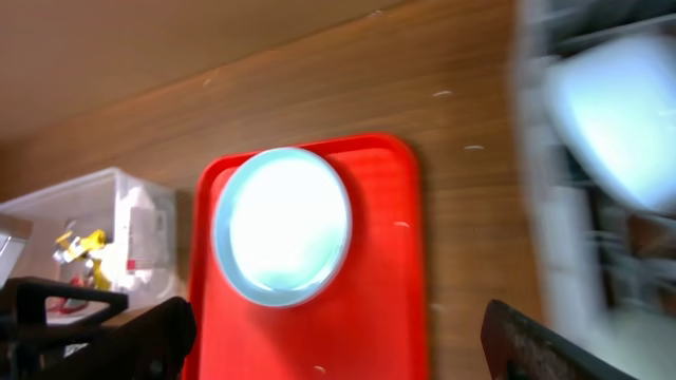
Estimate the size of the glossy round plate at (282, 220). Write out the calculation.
Actual size ≈ 18.4 cm
Edge pixels: (271, 305), (293, 148)
Apparent size = √((293 − 271)² + (305 − 148)²) = 159 px
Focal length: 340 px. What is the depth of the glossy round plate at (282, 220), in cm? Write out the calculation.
Depth = focal length × actual size ÷ apparent size = 340 × 18.4 ÷ 159 = 39.3 cm
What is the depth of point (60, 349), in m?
0.23
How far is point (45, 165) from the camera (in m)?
0.67
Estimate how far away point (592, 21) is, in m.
0.28
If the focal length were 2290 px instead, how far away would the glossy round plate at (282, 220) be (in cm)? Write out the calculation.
Depth = focal length × actual size ÷ apparent size = 2290 × 18.4 ÷ 159 = 265.0 cm
